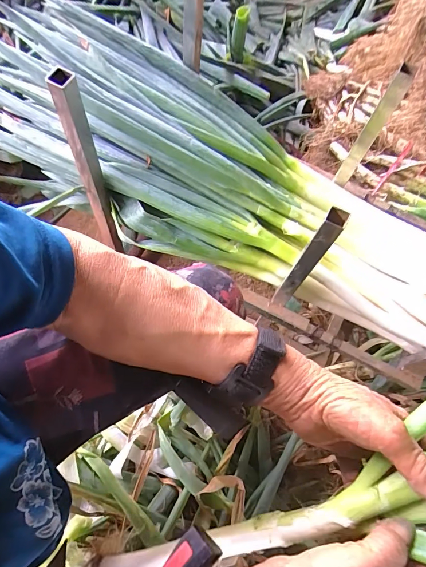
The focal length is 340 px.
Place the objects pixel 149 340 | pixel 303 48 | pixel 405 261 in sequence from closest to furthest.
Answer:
pixel 149 340 → pixel 405 261 → pixel 303 48

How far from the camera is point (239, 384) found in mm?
254

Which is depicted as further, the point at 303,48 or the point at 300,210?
the point at 303,48

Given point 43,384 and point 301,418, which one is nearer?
point 301,418

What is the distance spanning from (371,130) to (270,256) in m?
0.26

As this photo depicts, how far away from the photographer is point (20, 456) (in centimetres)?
27.9

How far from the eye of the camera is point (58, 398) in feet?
1.01

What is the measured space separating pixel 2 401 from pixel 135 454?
0.32 meters

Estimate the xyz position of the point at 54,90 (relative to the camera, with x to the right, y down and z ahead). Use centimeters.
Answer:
(-18.4, -21.3, 41.0)

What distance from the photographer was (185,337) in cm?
24.9

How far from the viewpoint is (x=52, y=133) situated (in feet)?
1.85

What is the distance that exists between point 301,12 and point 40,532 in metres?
1.43

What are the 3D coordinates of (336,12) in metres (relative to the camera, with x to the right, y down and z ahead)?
(0.356, -0.781, 1.175)

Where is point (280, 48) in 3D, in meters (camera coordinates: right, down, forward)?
(0.180, -0.635, 1.075)

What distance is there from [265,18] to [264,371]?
118.4cm

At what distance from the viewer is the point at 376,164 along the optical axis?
0.85 m

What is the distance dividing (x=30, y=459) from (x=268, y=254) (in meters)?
0.44

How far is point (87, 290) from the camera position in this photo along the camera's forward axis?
0.24 metres

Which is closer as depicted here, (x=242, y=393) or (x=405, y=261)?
(x=242, y=393)

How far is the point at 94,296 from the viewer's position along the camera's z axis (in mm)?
241

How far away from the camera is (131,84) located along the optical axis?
0.59 m

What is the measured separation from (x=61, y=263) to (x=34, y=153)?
447 millimetres

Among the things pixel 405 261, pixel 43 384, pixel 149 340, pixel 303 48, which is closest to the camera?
pixel 149 340
